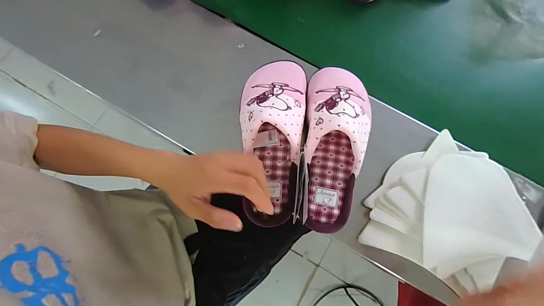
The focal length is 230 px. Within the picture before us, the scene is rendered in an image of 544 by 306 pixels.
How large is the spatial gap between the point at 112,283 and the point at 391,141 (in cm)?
47.3

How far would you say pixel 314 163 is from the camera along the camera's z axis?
349mm

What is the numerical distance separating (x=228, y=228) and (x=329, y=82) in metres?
0.258

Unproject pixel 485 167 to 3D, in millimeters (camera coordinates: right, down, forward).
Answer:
(323, 21, 356)

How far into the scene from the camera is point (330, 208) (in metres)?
0.332

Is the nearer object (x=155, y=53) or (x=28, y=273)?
(x=28, y=273)

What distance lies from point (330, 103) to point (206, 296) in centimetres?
40.5

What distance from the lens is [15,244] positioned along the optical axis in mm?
235

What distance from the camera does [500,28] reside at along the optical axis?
19.23 inches

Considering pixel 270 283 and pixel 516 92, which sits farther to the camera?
pixel 270 283

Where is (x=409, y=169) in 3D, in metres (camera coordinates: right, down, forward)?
(0.212, 0.026, 0.362)

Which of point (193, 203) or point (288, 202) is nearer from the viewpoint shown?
point (193, 203)

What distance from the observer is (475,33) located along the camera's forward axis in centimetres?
48.8

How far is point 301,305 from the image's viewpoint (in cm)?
96.5

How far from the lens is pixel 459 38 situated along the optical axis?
482mm

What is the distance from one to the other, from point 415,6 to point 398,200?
402 millimetres

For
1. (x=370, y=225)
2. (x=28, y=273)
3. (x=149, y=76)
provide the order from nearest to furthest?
(x=28, y=273) < (x=370, y=225) < (x=149, y=76)

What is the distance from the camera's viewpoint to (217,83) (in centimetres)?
39.7

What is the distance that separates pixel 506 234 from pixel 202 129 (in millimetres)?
467

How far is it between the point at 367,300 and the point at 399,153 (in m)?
0.848

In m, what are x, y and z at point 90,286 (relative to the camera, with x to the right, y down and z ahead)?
(-0.236, 0.174, 0.306)

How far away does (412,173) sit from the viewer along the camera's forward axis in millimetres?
353

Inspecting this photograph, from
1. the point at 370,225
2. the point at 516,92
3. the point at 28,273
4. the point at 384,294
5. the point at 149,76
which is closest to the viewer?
the point at 28,273
